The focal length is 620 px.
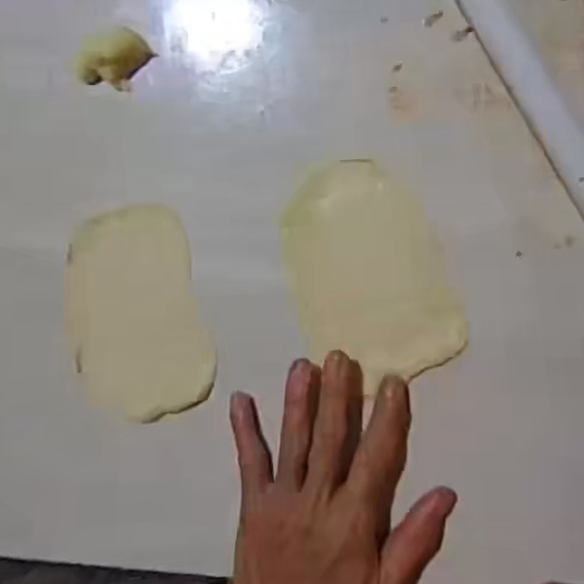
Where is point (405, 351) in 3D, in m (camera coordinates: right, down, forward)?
(0.070, 0.034, 0.394)

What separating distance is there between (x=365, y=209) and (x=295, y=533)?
0.190 metres

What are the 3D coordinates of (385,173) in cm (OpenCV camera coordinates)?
(6.0, -7.6, 38.5)

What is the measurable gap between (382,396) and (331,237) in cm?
10.0

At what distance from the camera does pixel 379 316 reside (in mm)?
395

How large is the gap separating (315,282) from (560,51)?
21.1 cm

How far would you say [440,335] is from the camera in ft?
1.282

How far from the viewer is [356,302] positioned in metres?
0.395

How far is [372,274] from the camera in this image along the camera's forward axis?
393 mm

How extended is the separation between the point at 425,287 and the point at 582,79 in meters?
0.162

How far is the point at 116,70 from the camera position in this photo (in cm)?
40.5

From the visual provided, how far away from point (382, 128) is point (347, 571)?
0.255m

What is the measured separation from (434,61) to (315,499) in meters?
0.274

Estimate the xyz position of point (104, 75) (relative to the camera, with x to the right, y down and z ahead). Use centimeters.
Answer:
(-12.7, -14.6, 40.2)

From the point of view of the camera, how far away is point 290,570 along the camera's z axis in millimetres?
378

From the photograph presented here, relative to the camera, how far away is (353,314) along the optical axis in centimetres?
39.5

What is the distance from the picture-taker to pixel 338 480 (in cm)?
37.9

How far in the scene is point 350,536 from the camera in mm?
376
